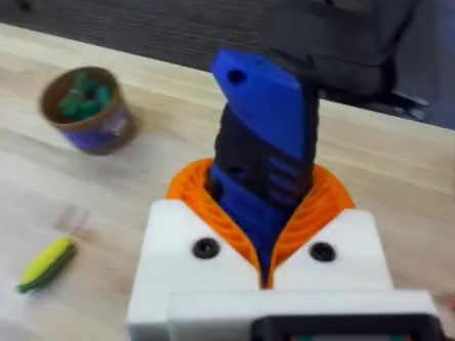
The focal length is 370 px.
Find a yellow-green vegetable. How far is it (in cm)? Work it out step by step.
Pixel: (54, 257)
Opposite edges: (36, 257), (55, 275)
Size in pixels = √((55 - 36)² + (275 - 257)²) = 26 px
True size ≈ 3.7 cm
Distance = focal length × true size / size in pixels = 370 × 3.7 / 26 = 52.7 cm
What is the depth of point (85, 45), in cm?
87.7
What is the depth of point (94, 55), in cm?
85.3
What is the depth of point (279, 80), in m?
0.160
